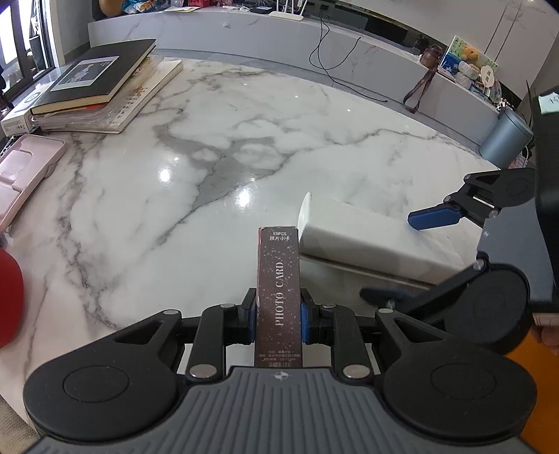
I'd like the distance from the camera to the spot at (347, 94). Roughly 40.5 centimetres
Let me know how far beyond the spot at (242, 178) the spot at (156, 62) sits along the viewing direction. Roughly 8.4 centimetres
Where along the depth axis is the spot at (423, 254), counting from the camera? Roughly 18.3 centimetres
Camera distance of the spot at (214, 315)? Roughly 9.5 centimetres
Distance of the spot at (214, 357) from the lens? Roughly 6.6 centimetres
